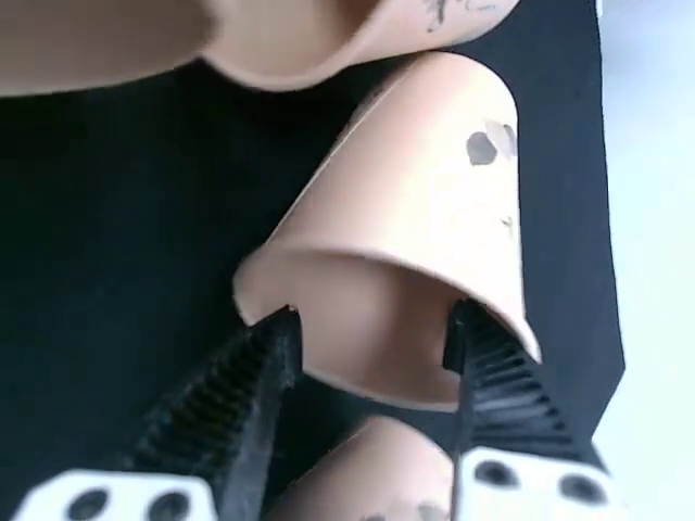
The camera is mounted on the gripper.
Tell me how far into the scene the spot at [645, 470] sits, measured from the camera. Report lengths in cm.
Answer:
Depth: 52.2 cm.
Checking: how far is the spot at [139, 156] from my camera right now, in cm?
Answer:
I'd say 12.6 cm.
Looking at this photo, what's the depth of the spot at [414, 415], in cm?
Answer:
Looks like 23.1 cm.
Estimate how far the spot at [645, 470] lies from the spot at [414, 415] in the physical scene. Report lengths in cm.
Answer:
It's about 43.8 cm.
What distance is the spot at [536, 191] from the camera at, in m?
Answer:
Roughly 0.297 m.
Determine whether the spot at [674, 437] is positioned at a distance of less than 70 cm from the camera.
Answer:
yes
